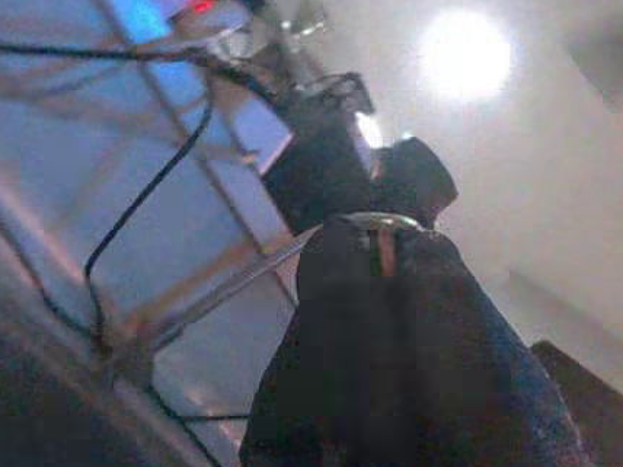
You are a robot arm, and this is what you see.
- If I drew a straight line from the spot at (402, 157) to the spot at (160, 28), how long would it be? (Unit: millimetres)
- Around 380 millimetres, point to point.
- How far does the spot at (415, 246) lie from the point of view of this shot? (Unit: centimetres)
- I'd estimate 8.4 centimetres.
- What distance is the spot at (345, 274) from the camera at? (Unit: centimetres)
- Approximately 7.9 centimetres.
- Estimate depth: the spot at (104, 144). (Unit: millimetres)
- It's about 511 millimetres away.
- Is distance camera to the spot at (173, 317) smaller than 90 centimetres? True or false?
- true
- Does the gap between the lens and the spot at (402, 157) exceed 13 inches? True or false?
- true
